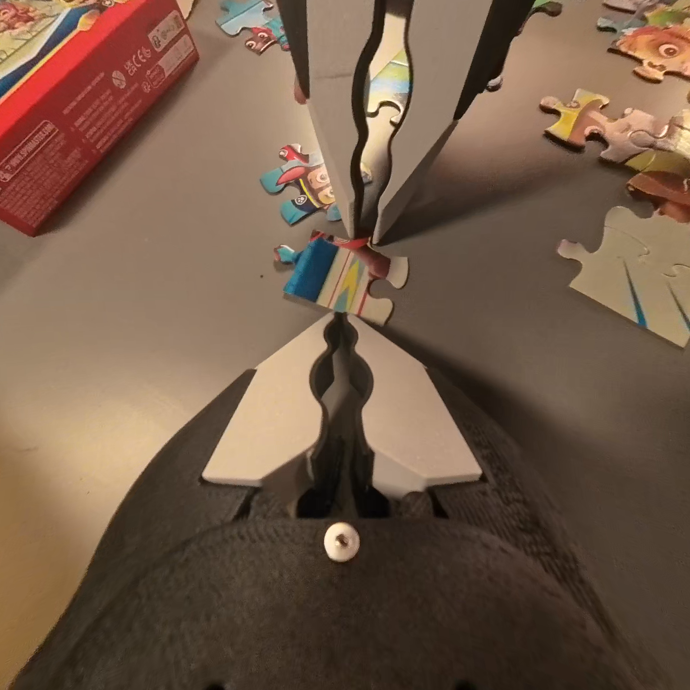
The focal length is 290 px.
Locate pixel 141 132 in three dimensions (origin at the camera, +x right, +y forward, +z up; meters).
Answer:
(-0.143, 0.203, 0.149)

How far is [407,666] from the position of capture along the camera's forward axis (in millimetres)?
38

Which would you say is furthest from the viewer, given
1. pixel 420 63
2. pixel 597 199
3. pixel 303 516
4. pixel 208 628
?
pixel 597 199

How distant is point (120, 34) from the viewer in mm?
176

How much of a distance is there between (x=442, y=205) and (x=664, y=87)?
0.17 meters

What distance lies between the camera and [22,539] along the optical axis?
13.3 centimetres

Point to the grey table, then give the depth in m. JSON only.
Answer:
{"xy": [149, 317], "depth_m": 0.162}

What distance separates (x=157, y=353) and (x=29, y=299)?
0.09 metres

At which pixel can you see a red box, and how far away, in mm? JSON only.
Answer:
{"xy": [93, 112], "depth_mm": 181}

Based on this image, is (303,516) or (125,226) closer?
(303,516)

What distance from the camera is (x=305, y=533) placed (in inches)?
2.02

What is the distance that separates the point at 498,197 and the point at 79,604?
0.22 metres

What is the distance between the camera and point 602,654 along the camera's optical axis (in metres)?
0.04

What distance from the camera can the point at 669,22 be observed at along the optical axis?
0.20 meters

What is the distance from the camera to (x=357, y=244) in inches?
6.57

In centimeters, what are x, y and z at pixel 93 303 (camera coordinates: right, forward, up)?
(-14.4, 16.6, 2.4)

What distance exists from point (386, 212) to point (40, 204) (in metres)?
0.21

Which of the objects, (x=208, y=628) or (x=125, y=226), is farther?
(x=125, y=226)

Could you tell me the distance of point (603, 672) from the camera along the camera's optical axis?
38 mm
